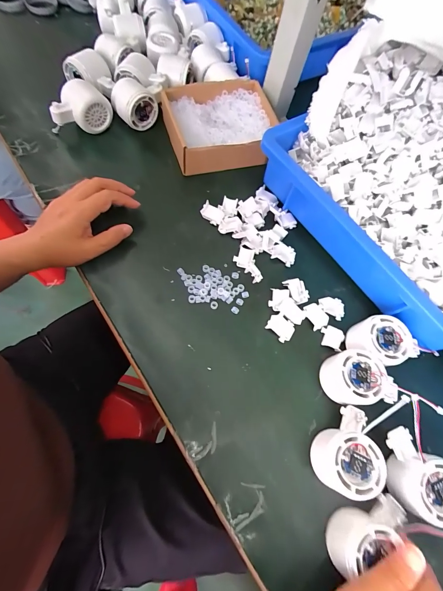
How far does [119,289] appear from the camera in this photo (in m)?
0.360

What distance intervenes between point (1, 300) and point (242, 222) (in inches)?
40.74

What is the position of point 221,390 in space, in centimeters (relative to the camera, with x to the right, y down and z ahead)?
(0.0, 11.2, 32.8)

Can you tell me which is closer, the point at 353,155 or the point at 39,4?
the point at 353,155

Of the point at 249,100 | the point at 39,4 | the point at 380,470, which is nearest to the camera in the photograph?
the point at 380,470

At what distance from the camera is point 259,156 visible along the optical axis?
0.449 m

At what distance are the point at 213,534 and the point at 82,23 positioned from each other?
959mm

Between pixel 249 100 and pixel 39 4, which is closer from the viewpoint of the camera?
pixel 249 100

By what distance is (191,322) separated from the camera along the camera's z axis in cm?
35.8

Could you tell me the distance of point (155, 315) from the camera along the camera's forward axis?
0.355 meters

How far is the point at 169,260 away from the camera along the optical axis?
382 millimetres

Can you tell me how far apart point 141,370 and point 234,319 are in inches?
5.15

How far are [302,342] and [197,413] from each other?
158 mm

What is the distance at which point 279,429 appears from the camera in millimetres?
319

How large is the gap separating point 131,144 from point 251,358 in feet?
1.304

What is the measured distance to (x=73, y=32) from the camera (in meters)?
0.567

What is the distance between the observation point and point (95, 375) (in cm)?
46.1

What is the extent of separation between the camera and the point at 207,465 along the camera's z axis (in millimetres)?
296

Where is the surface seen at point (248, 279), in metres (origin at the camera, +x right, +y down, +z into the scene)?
(0.038, -0.022, 0.389)

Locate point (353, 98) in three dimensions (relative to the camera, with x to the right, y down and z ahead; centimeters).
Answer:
(17.3, -25.8, 36.5)

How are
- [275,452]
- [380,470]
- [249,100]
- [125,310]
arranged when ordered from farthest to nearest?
[249,100] > [125,310] > [275,452] > [380,470]

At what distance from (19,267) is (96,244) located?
0.093 m
